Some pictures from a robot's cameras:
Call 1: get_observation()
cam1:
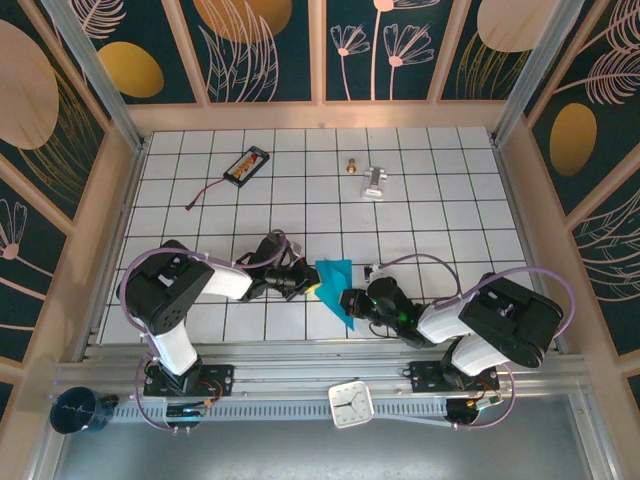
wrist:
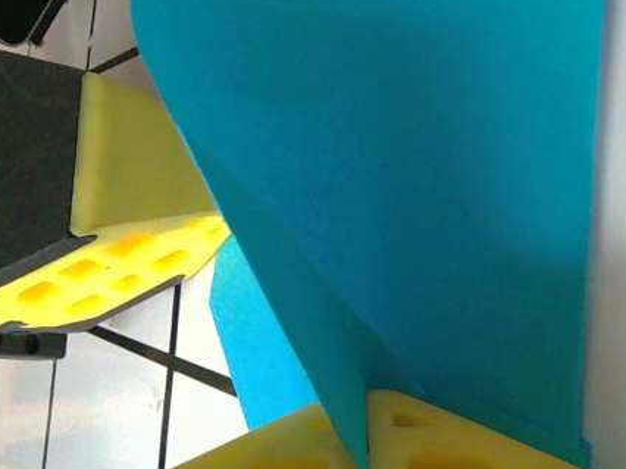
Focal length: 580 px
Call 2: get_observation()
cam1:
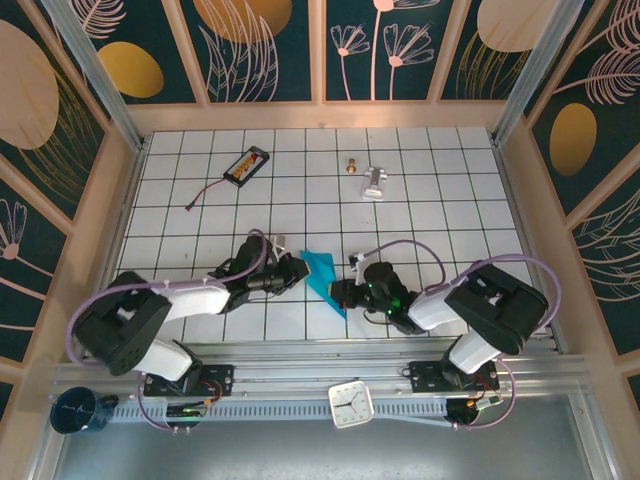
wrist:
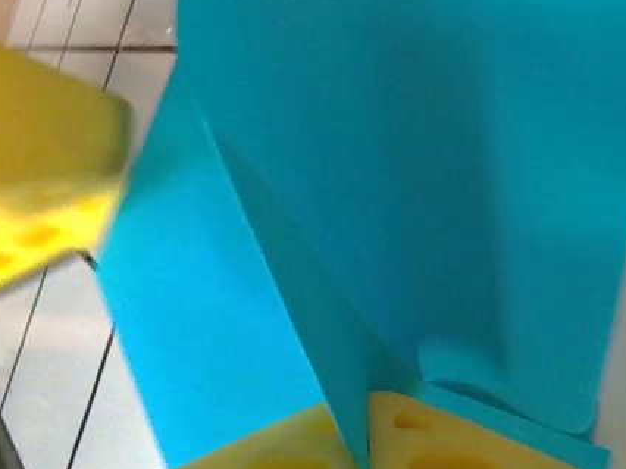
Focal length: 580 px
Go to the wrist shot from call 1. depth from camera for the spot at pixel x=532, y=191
The spot at pixel x=532, y=191 sits about 0.086 metres away.
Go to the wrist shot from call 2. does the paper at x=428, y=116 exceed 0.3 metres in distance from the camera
No
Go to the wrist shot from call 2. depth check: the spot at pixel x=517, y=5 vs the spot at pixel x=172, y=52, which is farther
The spot at pixel x=172, y=52 lies farther out.
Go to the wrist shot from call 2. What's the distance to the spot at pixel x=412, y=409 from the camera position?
About 0.083 metres.
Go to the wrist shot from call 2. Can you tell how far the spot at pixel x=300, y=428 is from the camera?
About 0.079 metres.
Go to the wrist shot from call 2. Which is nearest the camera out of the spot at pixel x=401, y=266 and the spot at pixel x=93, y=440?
That would be the spot at pixel x=401, y=266.
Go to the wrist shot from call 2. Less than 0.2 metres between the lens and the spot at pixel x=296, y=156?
Yes
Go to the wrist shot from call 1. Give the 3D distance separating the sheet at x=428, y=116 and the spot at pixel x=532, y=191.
0.024 metres
